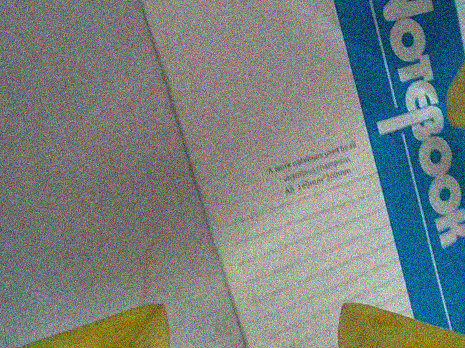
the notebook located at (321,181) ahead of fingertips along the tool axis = 7 centimeters
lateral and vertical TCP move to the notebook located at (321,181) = right: 3 centimeters; up: 1 centimeter
